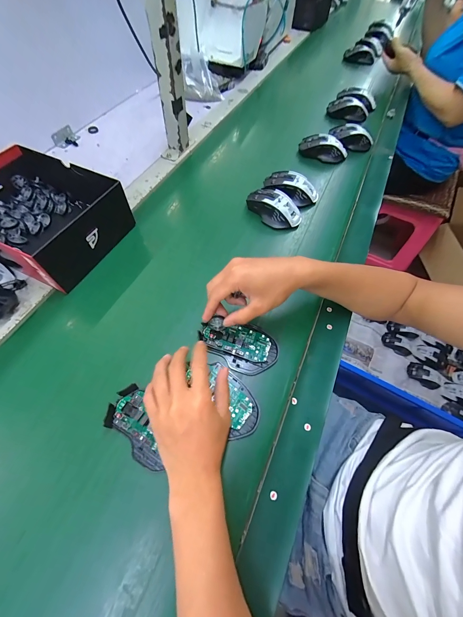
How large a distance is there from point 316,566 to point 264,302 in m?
0.385

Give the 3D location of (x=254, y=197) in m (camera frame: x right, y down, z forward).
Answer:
(0.046, -0.221, 0.517)

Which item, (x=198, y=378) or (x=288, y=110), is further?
(x=288, y=110)

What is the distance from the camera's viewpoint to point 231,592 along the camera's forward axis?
8.68 inches

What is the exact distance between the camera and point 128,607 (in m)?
0.248

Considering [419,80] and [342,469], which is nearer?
[342,469]

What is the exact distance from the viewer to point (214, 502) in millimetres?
244

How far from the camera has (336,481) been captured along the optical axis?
1.329 feet

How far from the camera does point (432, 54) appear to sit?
0.740 metres

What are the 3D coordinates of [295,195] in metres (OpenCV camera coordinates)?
(0.131, -0.230, 0.530)

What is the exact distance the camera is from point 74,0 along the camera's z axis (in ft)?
1.905

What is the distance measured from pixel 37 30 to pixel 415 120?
1070 millimetres

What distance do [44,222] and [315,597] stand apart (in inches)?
29.77

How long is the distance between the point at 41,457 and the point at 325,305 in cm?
44.6

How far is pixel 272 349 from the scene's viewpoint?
38.3 cm

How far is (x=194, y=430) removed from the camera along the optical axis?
253 mm

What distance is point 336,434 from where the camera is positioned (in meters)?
0.445

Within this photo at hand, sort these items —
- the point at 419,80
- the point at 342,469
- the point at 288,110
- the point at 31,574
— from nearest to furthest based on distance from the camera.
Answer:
1. the point at 31,574
2. the point at 342,469
3. the point at 419,80
4. the point at 288,110

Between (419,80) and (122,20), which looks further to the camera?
(419,80)

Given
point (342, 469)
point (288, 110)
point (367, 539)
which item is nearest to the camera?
point (367, 539)

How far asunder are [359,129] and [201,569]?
33.67 inches

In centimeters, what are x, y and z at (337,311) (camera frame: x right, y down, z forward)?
(17.1, 0.5, 41.7)

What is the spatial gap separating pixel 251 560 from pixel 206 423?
0.155 m
